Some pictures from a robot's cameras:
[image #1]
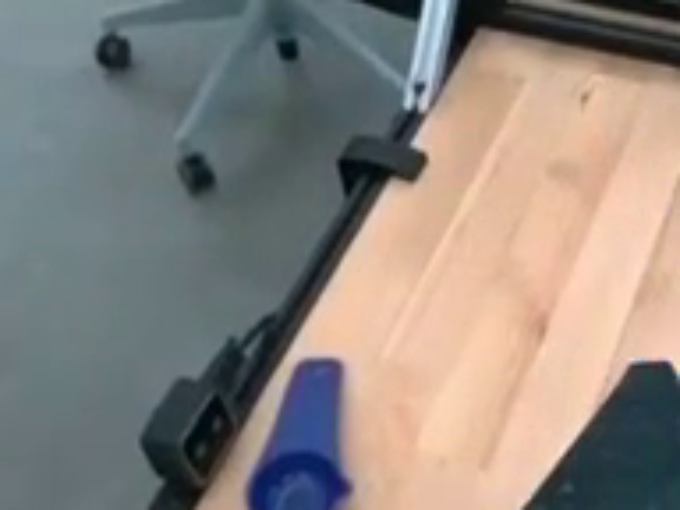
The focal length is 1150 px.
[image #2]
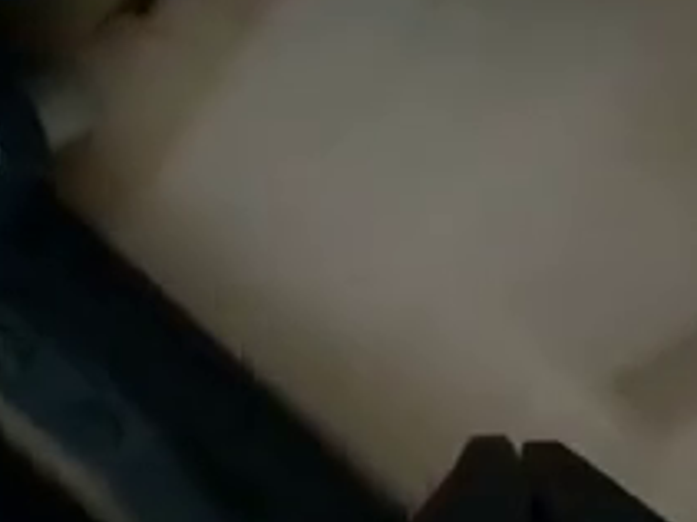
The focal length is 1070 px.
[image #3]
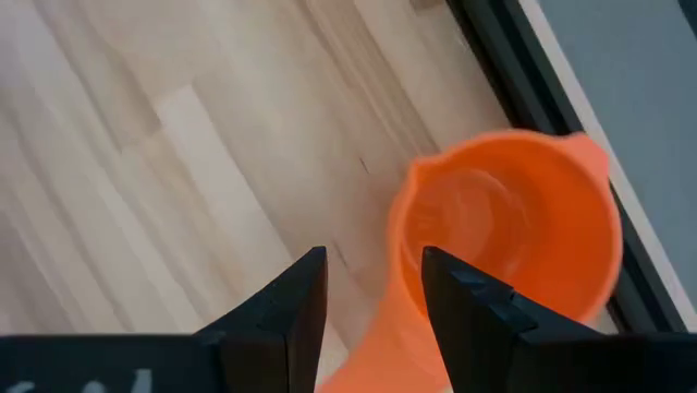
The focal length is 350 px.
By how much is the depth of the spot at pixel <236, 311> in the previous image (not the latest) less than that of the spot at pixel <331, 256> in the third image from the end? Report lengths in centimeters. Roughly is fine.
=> 60
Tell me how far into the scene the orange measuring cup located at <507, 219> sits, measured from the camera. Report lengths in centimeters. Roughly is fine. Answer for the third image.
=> 18
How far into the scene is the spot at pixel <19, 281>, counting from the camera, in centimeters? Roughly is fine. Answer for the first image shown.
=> 196
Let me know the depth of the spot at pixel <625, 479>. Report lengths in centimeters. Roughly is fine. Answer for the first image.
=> 8
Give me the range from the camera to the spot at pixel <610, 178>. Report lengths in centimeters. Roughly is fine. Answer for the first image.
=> 80
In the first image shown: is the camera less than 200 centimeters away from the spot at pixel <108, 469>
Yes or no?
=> Yes.
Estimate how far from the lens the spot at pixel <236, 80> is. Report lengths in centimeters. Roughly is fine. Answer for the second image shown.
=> 18
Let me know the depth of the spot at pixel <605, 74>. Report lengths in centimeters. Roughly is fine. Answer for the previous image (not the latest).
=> 15
